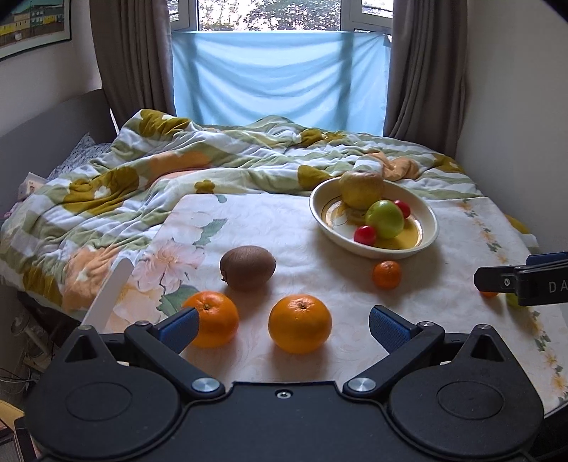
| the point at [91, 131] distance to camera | 109 centimetres |
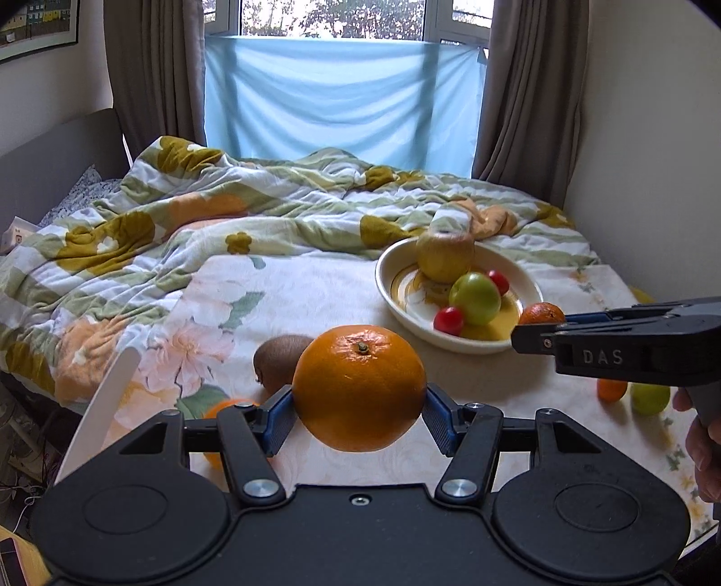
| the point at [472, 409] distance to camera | 10 centimetres |
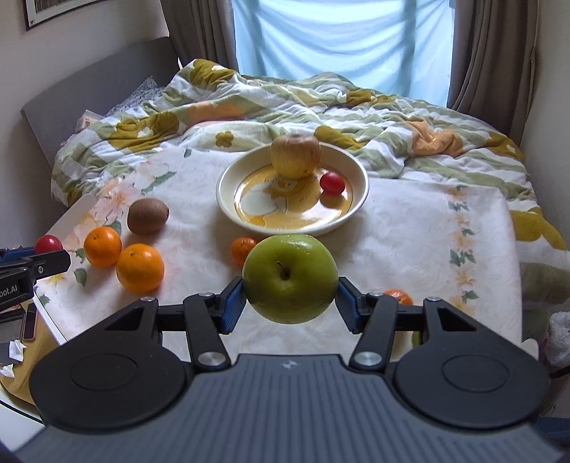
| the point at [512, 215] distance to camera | 43 centimetres |
